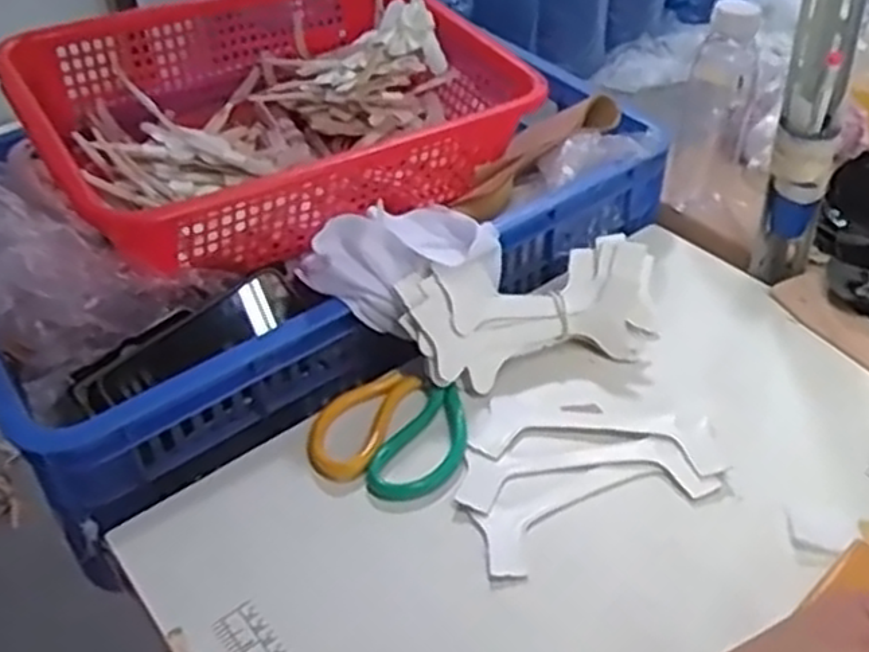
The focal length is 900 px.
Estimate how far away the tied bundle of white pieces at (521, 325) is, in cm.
68.2
